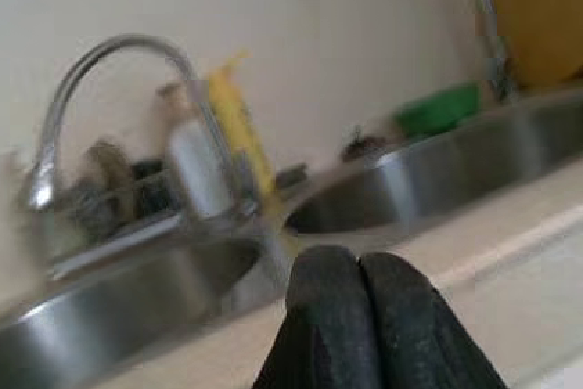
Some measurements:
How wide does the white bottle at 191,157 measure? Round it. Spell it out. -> Seven centimetres.
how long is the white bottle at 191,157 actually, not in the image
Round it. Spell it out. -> Nineteen centimetres.
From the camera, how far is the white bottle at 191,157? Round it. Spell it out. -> Seventy-six centimetres.
